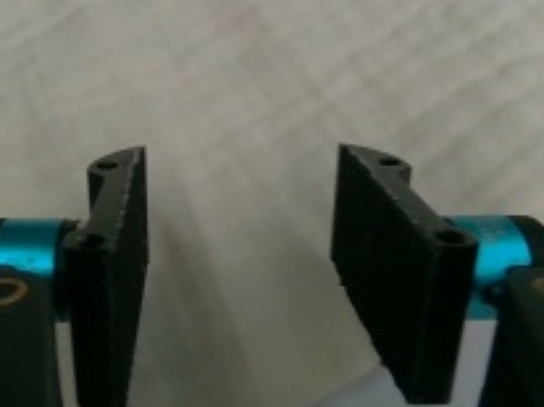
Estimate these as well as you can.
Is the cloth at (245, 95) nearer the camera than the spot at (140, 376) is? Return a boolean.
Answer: false
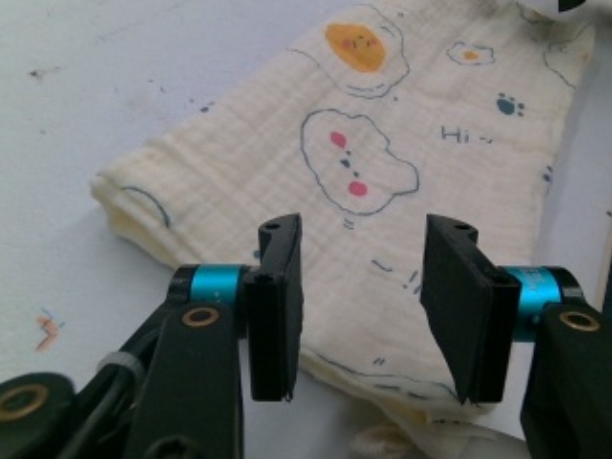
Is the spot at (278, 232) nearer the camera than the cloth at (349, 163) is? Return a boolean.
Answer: true
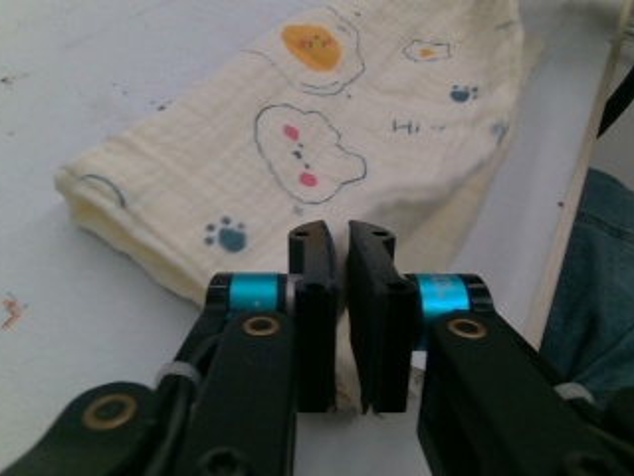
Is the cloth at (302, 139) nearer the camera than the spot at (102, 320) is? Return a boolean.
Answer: false
